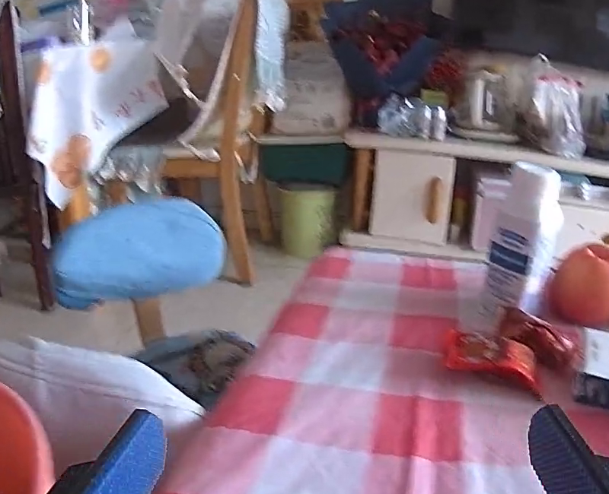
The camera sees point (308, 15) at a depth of 160cm.
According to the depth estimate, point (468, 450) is 24cm from the camera.
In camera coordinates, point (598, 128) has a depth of 142cm.
